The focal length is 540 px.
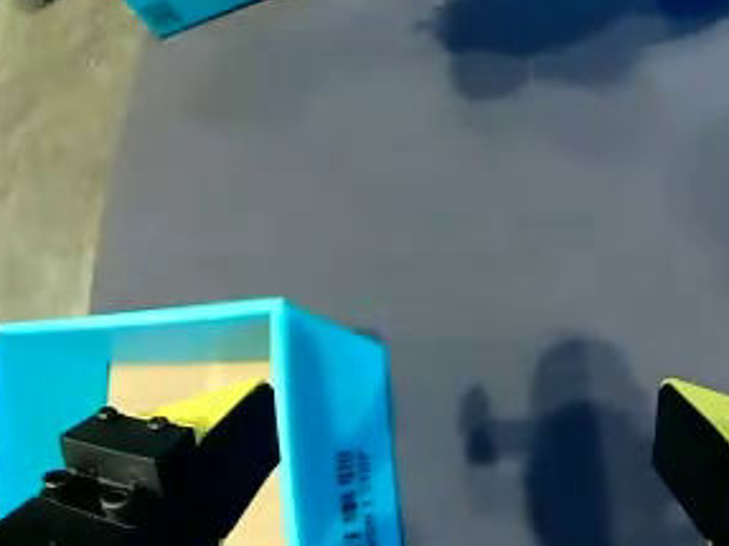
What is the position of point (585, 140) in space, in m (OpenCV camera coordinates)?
(0.170, -0.100, 0.380)

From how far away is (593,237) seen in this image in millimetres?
360

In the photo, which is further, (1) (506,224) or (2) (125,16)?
(2) (125,16)

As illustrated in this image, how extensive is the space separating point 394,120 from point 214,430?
39.5cm

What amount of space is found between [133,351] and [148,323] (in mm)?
112

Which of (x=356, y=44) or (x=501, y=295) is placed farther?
(x=356, y=44)

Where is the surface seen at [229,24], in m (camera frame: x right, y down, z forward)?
(-0.172, -0.287, 0.581)

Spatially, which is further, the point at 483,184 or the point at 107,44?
the point at 107,44

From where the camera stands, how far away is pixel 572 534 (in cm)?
31.2

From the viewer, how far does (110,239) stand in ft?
1.802

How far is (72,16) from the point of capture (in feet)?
7.844

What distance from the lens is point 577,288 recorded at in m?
0.355

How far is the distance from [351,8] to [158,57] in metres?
0.275

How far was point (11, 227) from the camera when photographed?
1.997 meters

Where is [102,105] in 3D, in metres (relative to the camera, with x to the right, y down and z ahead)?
(-1.107, -0.628, 1.956)

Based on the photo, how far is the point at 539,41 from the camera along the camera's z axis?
41.9cm

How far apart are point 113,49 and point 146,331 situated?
2241 mm

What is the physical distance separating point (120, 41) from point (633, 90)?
7.592 ft

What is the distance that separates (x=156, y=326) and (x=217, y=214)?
0.205 metres

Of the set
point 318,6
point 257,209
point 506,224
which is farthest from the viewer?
point 318,6

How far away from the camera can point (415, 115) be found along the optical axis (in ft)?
1.459

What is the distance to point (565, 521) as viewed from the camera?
316 mm

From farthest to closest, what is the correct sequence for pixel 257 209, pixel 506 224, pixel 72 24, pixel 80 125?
pixel 72 24
pixel 80 125
pixel 257 209
pixel 506 224
